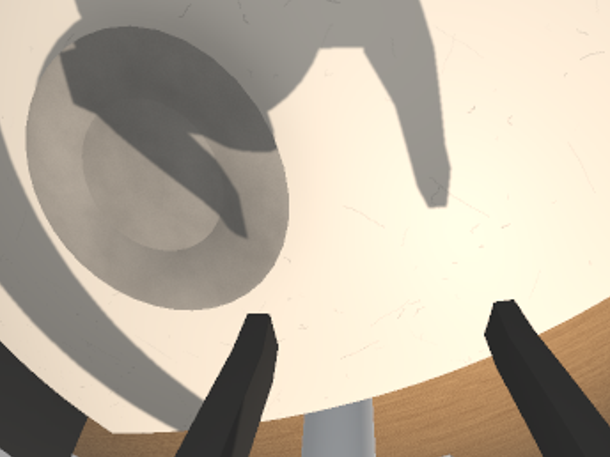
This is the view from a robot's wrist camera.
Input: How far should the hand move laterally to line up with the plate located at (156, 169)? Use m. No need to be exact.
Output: Probably 0.10 m to the left.
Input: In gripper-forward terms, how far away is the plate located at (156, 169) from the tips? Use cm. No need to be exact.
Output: 5 cm along the approach axis.
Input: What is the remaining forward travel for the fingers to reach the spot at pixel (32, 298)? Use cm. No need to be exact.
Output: Around 6 cm to go.
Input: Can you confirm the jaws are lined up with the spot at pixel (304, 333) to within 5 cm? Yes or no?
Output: No
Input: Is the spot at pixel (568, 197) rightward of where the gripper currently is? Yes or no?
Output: Yes
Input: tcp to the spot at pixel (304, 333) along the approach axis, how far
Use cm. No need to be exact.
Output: 5 cm from the fingertips.
